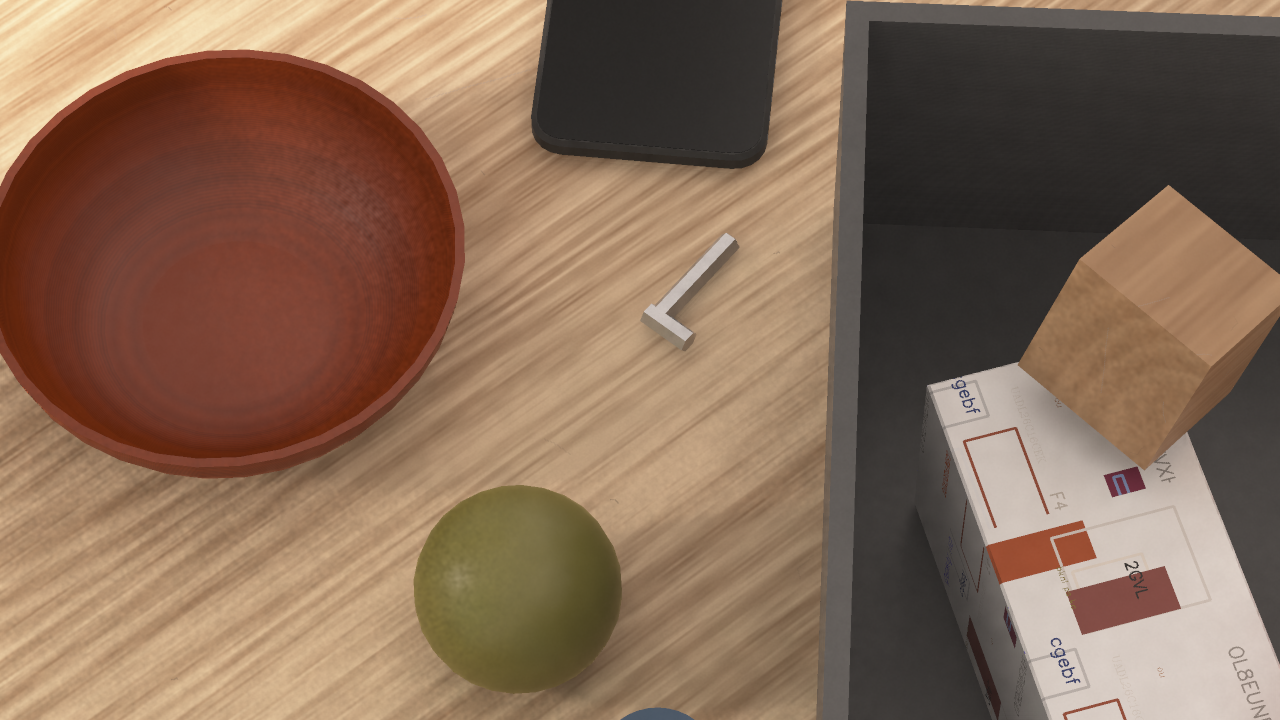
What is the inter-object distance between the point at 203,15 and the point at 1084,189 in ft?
0.993

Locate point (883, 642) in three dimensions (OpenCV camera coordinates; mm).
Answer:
(75, 86, 1239)

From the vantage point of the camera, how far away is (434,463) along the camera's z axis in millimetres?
1274

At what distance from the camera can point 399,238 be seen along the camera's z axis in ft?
4.249

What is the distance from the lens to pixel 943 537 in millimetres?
1229

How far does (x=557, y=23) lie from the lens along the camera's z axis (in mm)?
1345

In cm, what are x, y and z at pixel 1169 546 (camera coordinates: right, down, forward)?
(15.3, 5.4, 116.9)

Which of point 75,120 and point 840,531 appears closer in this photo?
point 840,531

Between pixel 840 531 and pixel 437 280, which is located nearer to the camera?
pixel 840 531

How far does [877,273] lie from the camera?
51.31 inches

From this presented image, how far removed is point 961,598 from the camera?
1225 mm

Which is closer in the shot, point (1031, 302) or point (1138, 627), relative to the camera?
point (1138, 627)

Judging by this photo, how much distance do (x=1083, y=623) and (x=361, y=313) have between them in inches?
10.70

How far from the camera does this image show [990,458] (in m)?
1.183

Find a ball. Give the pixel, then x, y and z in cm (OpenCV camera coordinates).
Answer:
(517,589), at (-3.6, 6.7, 118.7)

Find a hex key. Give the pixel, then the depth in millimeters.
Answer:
[686, 291], 1297 millimeters

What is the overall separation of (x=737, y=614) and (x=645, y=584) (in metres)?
0.030

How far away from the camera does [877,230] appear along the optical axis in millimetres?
1311

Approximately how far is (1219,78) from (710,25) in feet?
0.635
